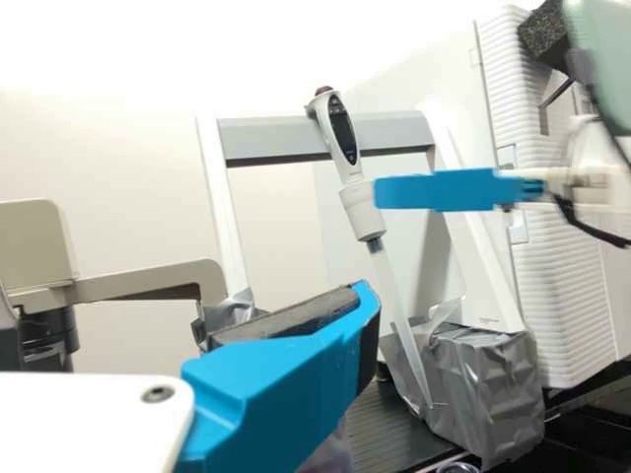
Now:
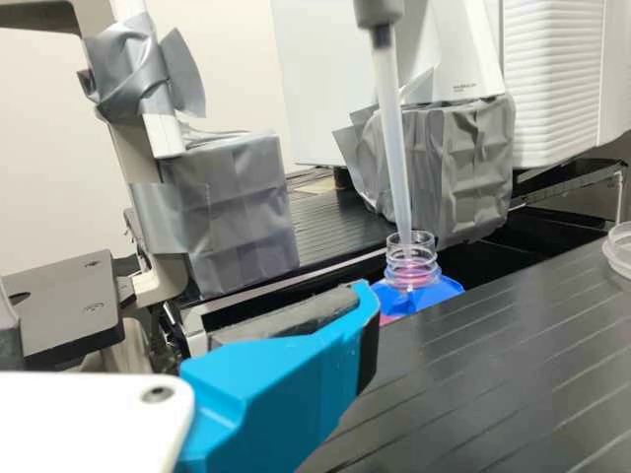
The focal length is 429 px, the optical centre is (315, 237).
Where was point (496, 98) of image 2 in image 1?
[518, 333]
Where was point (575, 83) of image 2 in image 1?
[584, 312]
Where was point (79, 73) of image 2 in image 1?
[192, 324]
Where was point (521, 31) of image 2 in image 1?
[530, 276]
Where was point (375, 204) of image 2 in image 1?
[418, 410]
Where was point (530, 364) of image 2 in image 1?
out of view
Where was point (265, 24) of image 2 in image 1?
[310, 223]
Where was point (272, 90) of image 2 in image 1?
[314, 275]
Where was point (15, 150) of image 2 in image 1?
[88, 332]
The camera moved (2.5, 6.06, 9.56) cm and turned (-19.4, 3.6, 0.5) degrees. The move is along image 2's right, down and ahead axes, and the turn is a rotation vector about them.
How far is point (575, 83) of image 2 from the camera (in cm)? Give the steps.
Match in image 1: (584, 312)
Lens distortion: small
Without the rotation = (584, 312) rotated by (19.4, -3.6, -0.5) degrees = (548, 163)
Disparity in y = 163 − 83 = 80 px
Pixels from centre = 163 − 237 = -74 px
Depth = (focal length × move down − pixels from centre × move ahead) ÷ disparity = (429 × 6.06 − (-74) × 9.56) ÷ 80 = (2599.74 − (-707.44)) ÷ 80 = 3307.18 ÷ 80 = 41.3 cm
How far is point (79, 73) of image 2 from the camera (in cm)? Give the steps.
Match in image 1: (192, 324)
Lens distortion: small
Without the rotation = (192, 324) rotated by (19.4, -3.6, -0.5) degrees = (164, 179)
Disparity in y = 179 − 73 = 106 px
Pixels from centre = 179 − 237 = -58 px
Depth = (focal length × move down − pixels from centre × move ahead) ÷ disparity = (429 × 6.06 − (-58) × 9.56) ÷ 106 = (2599.74 − (-554.48)) ÷ 106 = 3154.22 ÷ 106 = 29.8 cm
